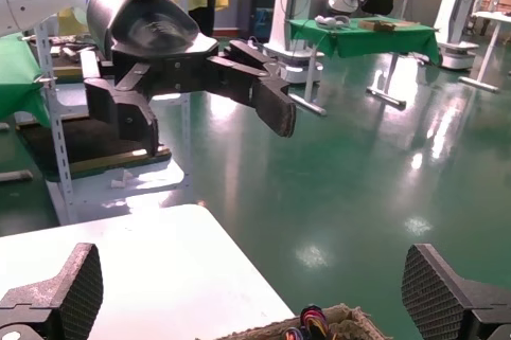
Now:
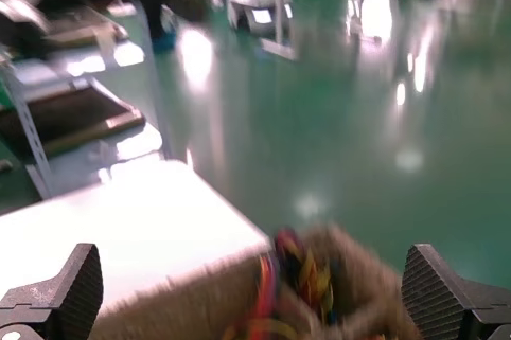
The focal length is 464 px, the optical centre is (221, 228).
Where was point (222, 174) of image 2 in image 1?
[232, 215]
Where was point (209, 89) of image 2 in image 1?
[231, 131]
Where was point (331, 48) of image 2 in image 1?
[355, 107]
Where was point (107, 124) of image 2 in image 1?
[133, 154]
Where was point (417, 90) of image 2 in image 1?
[433, 159]
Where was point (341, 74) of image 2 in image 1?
[362, 133]
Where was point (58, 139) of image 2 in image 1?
[85, 161]
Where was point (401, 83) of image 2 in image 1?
[419, 149]
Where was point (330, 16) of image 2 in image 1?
[358, 76]
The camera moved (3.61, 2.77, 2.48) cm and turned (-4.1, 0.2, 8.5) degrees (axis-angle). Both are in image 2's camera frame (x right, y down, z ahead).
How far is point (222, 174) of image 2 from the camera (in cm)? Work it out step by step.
In image 1: (232, 215)
Lens distortion: small
Without the rotation = (232, 215) rotated by (4.1, -0.2, -8.5) degrees = (226, 180)
Disparity in y = 180 - 174 = 6 px, too small to triangulate
Depth by eye ≈ 243.7 cm
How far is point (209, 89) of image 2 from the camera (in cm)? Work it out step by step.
In image 1: (231, 131)
Lens distortion: small
Without the rotation = (231, 131) rotated by (4.1, -0.2, -8.5) degrees = (212, 96)
Disparity in y = 96 - 89 = 7 px, too small to triangulate
Depth by eye ≈ 335.2 cm
